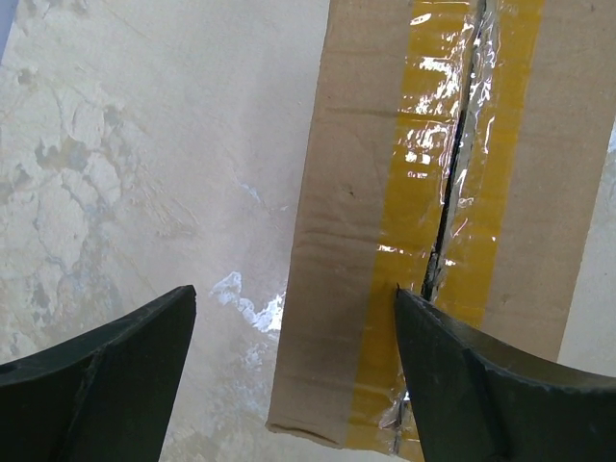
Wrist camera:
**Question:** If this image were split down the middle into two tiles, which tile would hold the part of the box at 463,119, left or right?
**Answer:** Right.

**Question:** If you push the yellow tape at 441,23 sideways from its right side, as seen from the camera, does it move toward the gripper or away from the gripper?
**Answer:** Toward the gripper.

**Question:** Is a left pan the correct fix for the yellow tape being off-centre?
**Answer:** No.

